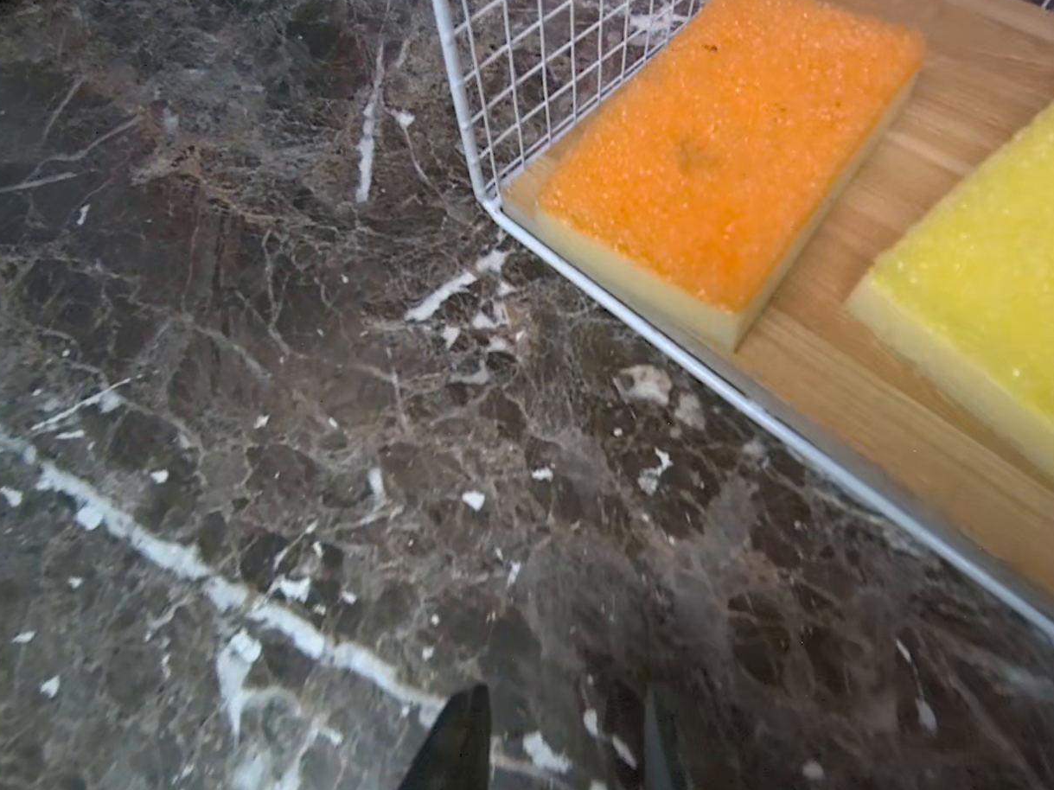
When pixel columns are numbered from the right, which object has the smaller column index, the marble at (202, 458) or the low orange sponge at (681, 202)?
The low orange sponge
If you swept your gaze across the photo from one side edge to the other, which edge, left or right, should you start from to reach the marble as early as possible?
Left
